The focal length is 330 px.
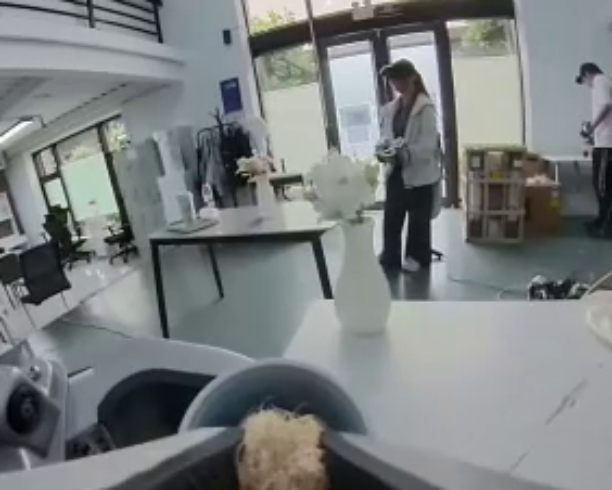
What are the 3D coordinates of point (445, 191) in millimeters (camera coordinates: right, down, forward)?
(1881, -728, 4244)

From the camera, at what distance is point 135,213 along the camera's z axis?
4791mm

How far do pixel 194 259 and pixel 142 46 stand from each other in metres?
2.85

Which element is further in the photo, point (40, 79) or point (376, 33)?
point (376, 33)

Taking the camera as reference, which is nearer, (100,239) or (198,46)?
(198,46)

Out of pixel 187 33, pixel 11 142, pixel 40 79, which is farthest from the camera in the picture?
pixel 11 142

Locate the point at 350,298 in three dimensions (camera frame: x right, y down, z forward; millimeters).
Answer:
(78, 92, 562)

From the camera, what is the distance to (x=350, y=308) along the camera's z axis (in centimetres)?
56.6

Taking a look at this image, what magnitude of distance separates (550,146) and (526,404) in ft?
14.04

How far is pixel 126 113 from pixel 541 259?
5.94 meters

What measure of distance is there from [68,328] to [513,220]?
4.45 meters

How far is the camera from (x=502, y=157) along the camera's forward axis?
2690 mm

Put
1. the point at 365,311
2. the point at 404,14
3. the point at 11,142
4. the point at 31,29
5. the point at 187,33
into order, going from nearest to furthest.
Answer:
the point at 365,311
the point at 31,29
the point at 404,14
the point at 187,33
the point at 11,142

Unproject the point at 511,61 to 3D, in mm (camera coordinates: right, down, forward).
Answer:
(2545, -2295, 3474)

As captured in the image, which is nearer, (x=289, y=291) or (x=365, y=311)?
(x=365, y=311)

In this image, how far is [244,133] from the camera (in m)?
4.29

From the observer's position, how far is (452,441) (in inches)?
13.27

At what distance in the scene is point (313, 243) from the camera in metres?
1.44

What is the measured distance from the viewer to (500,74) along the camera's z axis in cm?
356.9

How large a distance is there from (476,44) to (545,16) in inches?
35.84

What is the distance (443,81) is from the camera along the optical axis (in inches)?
149.17

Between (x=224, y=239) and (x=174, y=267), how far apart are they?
2.46 meters

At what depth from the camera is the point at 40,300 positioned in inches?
108.37
